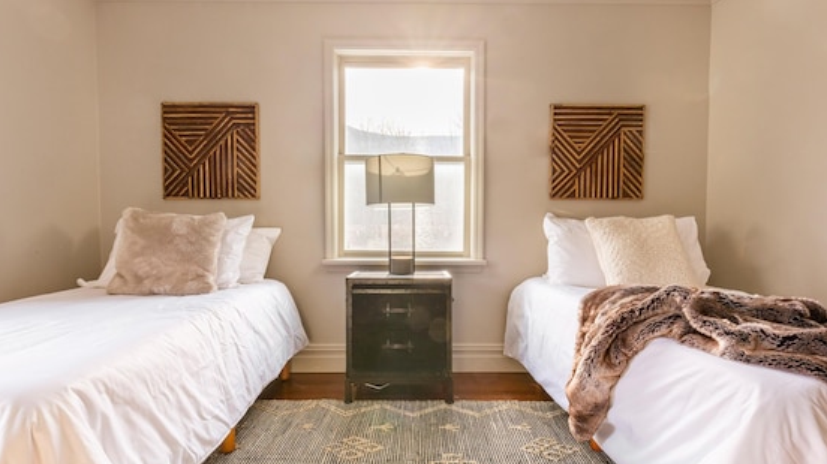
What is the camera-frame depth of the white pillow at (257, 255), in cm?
290.8
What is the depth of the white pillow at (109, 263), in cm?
263.1
